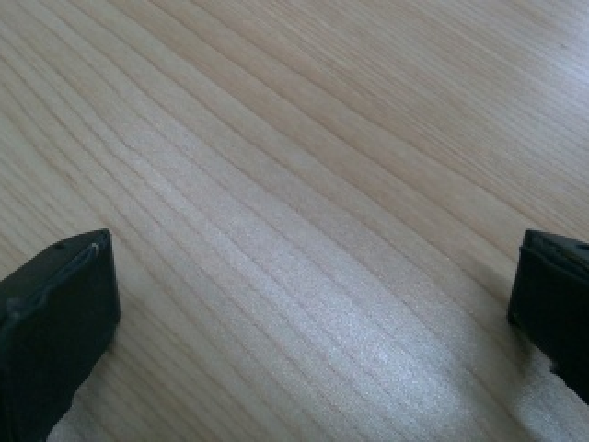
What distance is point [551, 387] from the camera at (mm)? 92 mm
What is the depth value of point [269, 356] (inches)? 3.6 in
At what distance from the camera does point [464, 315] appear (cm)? 9.8 cm
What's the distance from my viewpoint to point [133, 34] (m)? 0.139 m
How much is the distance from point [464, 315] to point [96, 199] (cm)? 10.1 cm
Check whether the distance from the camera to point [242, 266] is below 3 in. no
